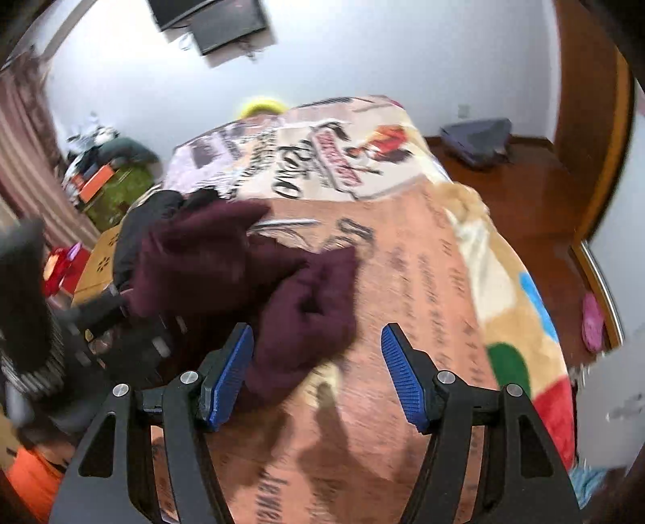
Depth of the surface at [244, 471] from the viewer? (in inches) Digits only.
5.7
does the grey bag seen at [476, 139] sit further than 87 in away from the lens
No
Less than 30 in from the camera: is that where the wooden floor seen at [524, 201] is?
No
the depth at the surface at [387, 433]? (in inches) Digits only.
5.4
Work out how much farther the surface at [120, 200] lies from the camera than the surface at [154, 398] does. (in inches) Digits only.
46.1
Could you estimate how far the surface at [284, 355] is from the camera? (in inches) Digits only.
6.6
